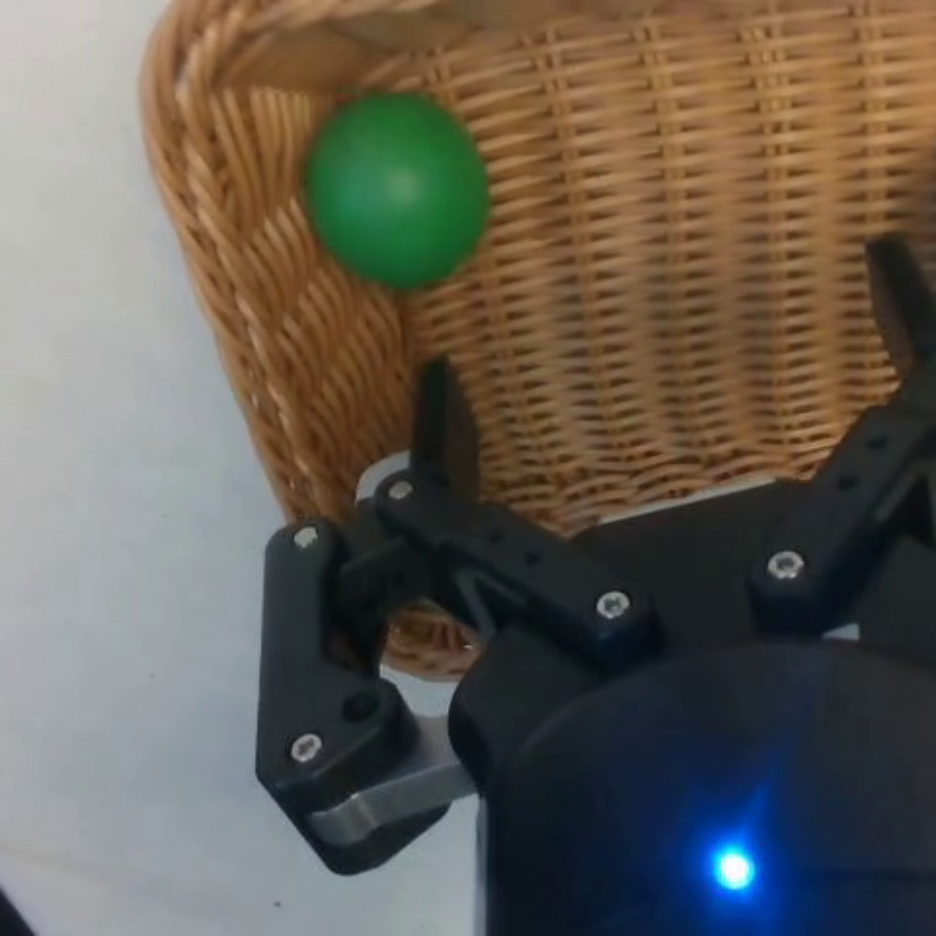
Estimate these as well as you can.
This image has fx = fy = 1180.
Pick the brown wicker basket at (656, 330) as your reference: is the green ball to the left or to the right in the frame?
left
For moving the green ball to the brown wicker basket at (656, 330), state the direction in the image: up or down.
down
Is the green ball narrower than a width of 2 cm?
No.
